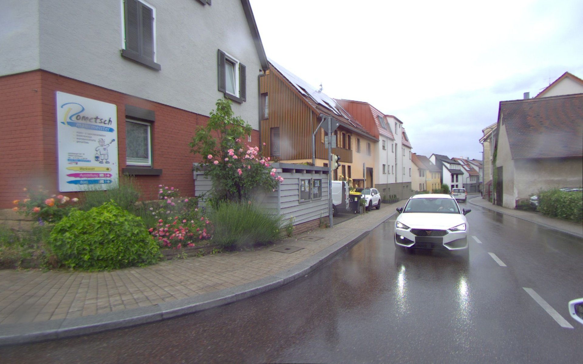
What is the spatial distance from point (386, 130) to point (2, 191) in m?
38.5

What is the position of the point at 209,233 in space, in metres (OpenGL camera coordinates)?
(-1.89, -1.06, -6.73)

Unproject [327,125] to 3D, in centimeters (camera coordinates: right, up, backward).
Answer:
(136, 232, -1221)

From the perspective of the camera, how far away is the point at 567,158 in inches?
915

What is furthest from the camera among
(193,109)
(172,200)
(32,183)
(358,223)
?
(358,223)

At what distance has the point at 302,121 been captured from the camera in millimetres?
21144

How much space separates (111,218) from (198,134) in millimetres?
3807

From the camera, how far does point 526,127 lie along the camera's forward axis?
25.5 m

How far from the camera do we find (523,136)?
82.2 feet

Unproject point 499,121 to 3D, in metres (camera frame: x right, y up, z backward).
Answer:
(19.94, 5.88, -29.00)

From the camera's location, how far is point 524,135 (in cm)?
2508

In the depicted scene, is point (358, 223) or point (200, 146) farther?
point (358, 223)

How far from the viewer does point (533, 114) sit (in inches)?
1011

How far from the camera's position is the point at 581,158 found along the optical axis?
22897mm

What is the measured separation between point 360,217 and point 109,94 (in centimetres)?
1224

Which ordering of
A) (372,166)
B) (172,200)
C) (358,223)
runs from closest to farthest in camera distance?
1. (172,200)
2. (358,223)
3. (372,166)

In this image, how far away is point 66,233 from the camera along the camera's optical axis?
4.86 m

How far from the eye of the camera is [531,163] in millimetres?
23951

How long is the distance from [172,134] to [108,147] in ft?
7.02

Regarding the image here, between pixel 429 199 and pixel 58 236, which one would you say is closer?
pixel 58 236

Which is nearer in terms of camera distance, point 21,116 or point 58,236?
point 58,236

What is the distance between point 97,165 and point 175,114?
2888 mm

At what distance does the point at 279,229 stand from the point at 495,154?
31398 millimetres
